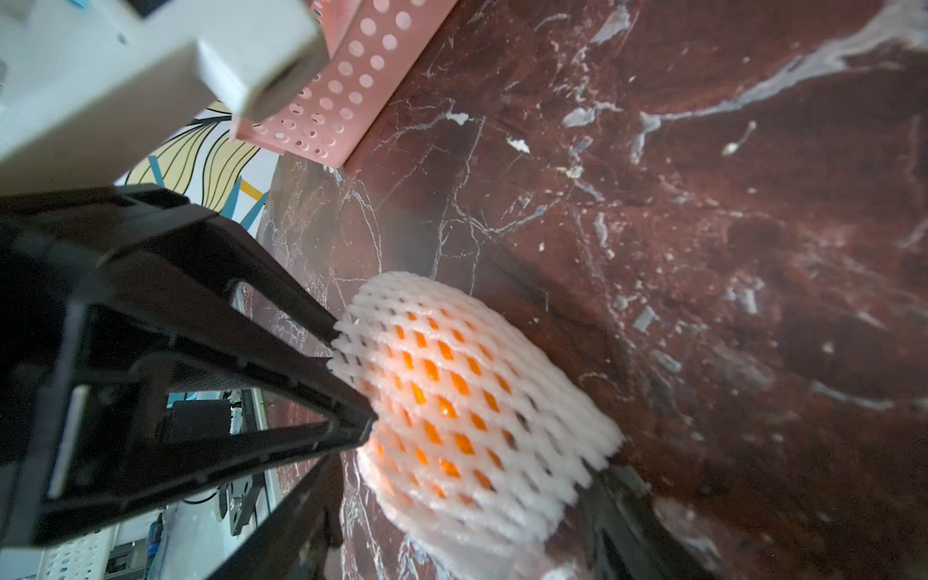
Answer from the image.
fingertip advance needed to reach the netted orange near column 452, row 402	0.9 cm
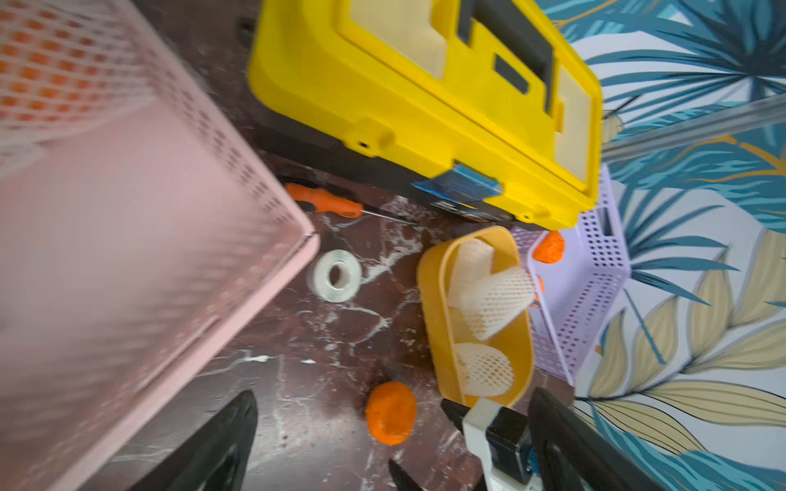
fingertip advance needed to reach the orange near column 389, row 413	14.1 cm
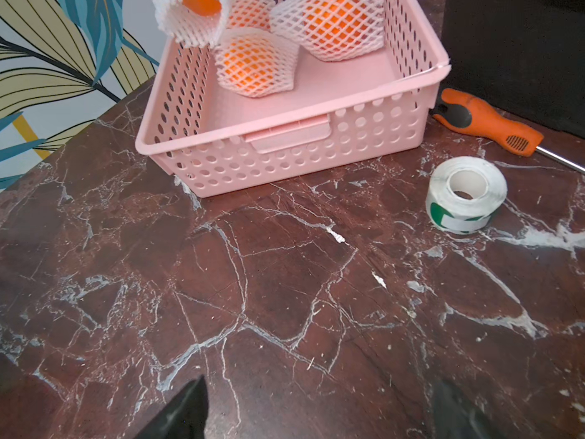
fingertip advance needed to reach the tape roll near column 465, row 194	15.4 cm
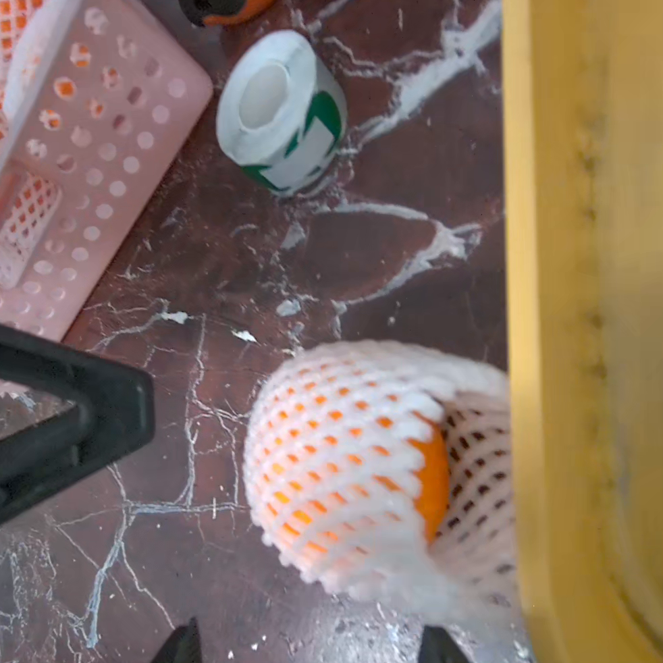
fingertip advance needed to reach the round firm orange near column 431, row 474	3.6 cm
